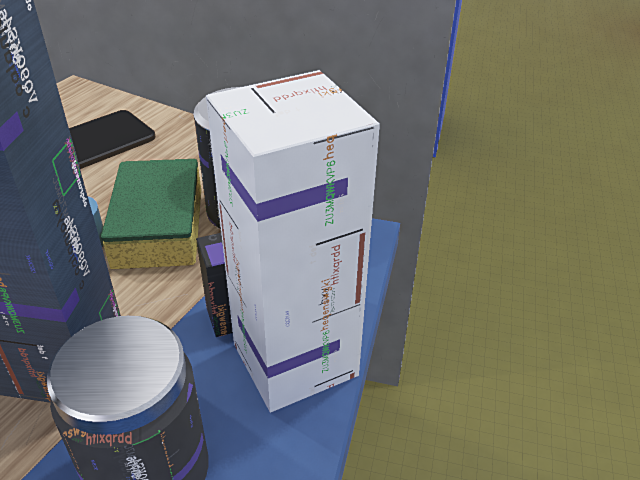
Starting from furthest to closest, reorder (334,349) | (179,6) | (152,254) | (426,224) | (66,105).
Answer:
(426,224) → (179,6) → (66,105) → (152,254) → (334,349)

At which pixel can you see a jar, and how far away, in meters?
(128, 403), 0.308 meters

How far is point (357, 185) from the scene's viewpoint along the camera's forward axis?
34.1cm

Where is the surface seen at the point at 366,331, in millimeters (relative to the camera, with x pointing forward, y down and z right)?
(487, 69, 35)

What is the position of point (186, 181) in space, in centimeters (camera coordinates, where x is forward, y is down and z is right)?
(56.8, -5.2, -11.8)

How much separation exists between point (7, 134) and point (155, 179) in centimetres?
27.1

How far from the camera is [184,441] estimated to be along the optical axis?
34.3cm

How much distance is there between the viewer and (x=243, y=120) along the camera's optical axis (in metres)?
0.322

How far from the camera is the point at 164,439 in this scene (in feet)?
1.069

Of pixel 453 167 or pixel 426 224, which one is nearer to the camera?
pixel 426 224

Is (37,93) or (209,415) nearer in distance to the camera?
(37,93)

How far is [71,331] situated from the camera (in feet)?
1.252

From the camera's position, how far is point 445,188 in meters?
1.754

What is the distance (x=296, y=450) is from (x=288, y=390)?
38 millimetres

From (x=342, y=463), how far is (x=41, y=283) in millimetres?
213

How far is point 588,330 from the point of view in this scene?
1369 mm

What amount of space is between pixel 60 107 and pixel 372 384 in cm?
100.9

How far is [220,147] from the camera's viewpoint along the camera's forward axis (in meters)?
0.346
